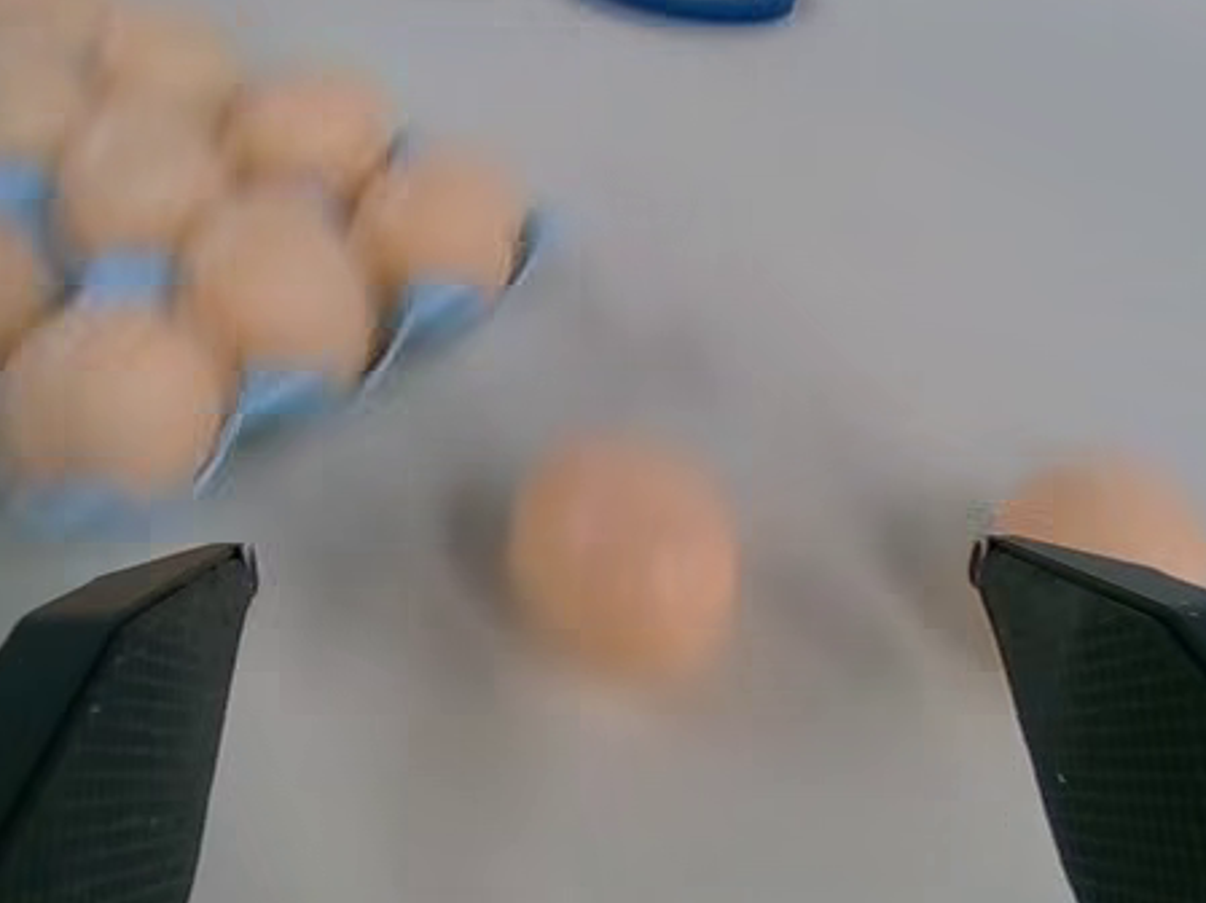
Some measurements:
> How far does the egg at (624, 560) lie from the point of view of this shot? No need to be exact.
About 18cm
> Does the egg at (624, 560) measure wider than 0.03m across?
Yes
